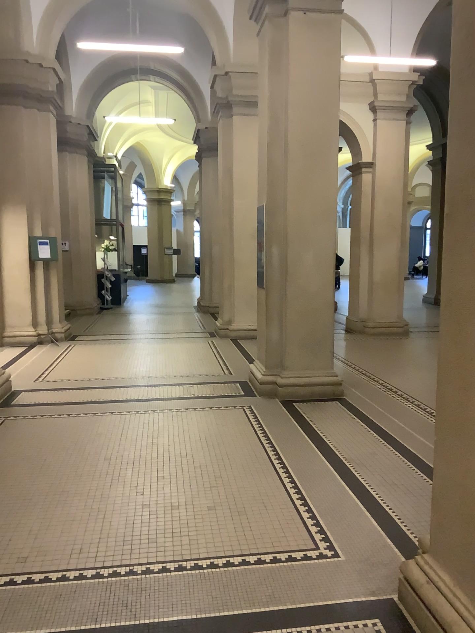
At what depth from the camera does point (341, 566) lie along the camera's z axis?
2590mm

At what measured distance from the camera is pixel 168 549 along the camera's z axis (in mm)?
2740

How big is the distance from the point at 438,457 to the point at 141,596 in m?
1.45

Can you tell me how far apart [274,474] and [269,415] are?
1330 millimetres

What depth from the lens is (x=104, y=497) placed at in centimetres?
330

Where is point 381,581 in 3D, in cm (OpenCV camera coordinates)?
(68, 128, 249)

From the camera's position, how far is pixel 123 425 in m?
4.66

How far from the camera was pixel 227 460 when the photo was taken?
12.8 feet

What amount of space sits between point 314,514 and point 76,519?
54.2 inches

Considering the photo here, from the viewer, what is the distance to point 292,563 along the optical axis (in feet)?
8.55

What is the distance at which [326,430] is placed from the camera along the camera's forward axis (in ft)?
14.9

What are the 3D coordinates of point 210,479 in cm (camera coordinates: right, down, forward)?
(-18, 116, 357)

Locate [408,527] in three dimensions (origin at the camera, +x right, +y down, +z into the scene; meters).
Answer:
(0.97, 1.23, 2.98)

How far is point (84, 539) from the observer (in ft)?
9.27

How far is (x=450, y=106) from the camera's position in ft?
6.59

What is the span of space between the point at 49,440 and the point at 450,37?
3.88m
